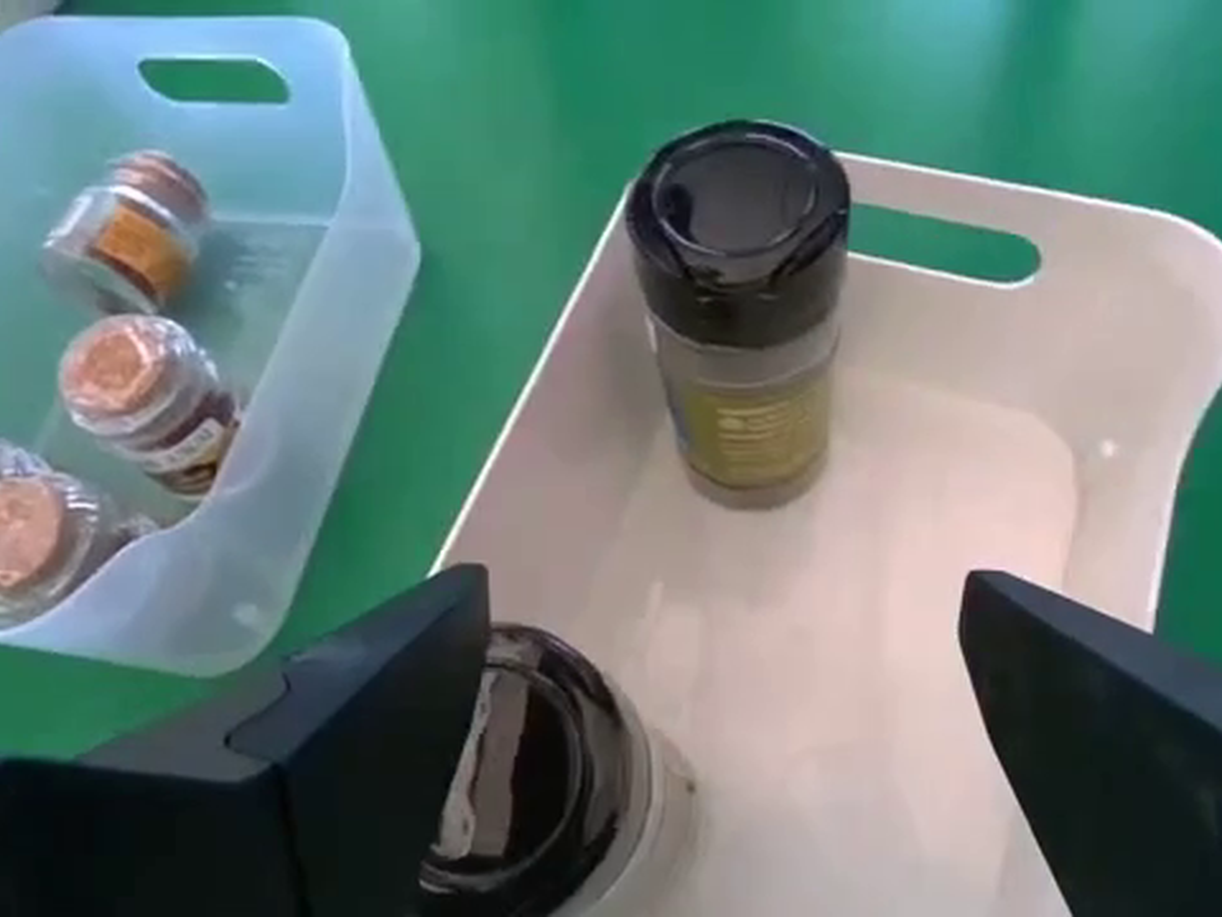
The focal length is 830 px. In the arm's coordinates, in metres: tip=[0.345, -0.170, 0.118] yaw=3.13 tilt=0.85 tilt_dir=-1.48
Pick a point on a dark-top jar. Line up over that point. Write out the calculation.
Dark-top jar: pixel (530, 770)
Going straight down, the gripper lands at: (724, 759)
Offset right in the picture ≈ -0.027 m
Offset up in the picture ≈ -0.017 m
Picture right, in the arm's axes = (cos(yaw), sin(yaw)) = (cos(3.13), sin(3.13)) = (-1.000, 0.012)
Picture up, in the arm's axes = (-sin(yaw), cos(yaw)) = (-0.012, -1.000)
Move = offset right × picture right + offset up × picture up = -0.027 × (-1.000, 0.012) + (-0.017) × (-0.012, -1.000) = (0.027, 0.017) m
Target = tip + move = (0.345, -0.170) + (0.027, 0.017) = (0.372, -0.153) m
Length of the move = √(0.027² + 0.017²) = 0.032 m
Lined up before the move (within 0.02 m)? 0.032 ≥ 0.02, so no
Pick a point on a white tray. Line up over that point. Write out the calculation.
White tray: pixel (1134, 485)
Going straight down, the gripper lands at: (724, 759)
Offset right in the picture ≈ 0.102 m
Offset up in the picture ≈ 0.055 m
Picture right, in the arm's axes = (cos(yaw), sin(yaw)) = (cos(3.13), sin(3.13)) = (-1.000, 0.012)
Picture up, in the arm's axes = (-sin(yaw), cos(yaw)) = (-0.012, -1.000)
Move = offset right × picture right + offset up × picture up = 0.102 × (-1.000, 0.012) + 0.055 × (-0.012, -1.000) = (-0.103, -0.054) m
Target = tip + move = (0.345, -0.170) + (-0.103, -0.054) = (0.242, -0.224) m
Length of the move = √((-0.103)² + (-0.054)²) = 0.116 m
Lined up before the move (within 0.02 m)? 0.116 ≥ 0.02, so no
